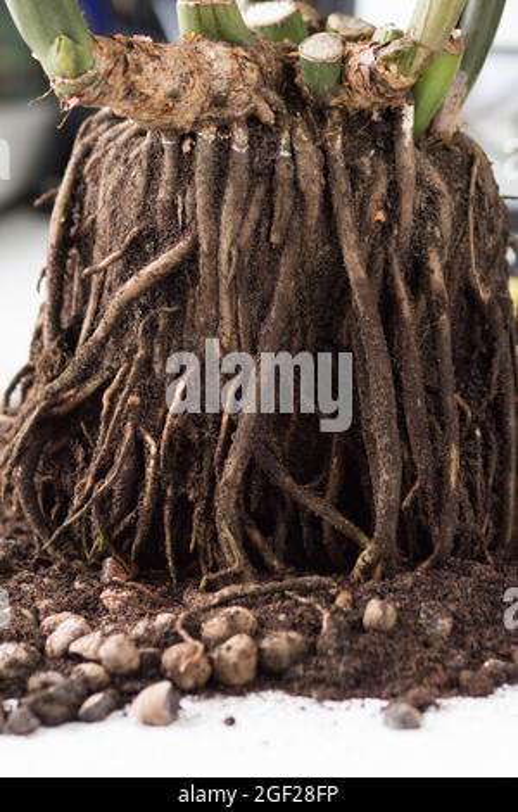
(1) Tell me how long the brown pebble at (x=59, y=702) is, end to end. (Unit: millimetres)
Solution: 17 millimetres.
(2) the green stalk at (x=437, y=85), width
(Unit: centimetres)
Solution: 1.0 centimetres.
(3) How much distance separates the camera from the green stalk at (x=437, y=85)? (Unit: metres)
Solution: 0.666 metres.
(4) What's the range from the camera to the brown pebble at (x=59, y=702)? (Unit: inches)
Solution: 23.3 inches.
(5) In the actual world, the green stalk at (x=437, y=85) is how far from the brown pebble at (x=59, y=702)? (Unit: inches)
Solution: 9.4 inches.
